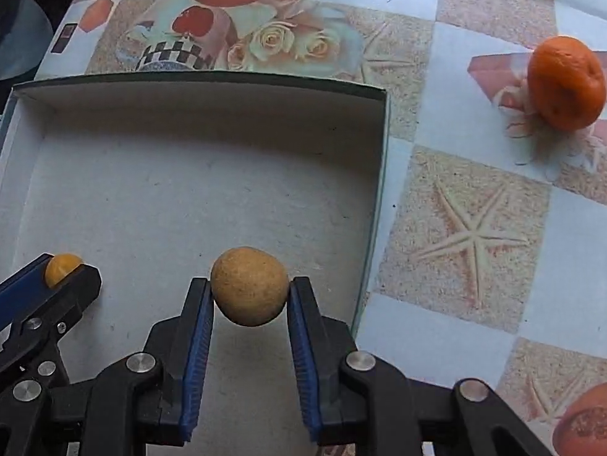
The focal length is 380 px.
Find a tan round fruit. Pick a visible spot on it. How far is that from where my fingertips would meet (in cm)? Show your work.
Where the fingertips would meet: pixel (250, 299), depth: about 12.9 cm
Tan round fruit: pixel (248, 279), depth: about 11.1 cm
Ahead = object depth - fingertip depth = 11.1 - 12.9 = -1.8 cm
Right of the fingertips: about -0.1 cm
Down from the fingertips: about -1.2 cm
Total distance = sqrt(ahead^2 + right^2 + down^2) = sqrt((-1.8)^2 + (-0.1)^2 + (-1.2)^2) = 2.2 cm
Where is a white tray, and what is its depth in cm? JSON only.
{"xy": [145, 176], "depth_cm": 18.3}
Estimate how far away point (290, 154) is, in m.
0.16
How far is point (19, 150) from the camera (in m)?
0.19
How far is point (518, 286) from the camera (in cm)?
12.0
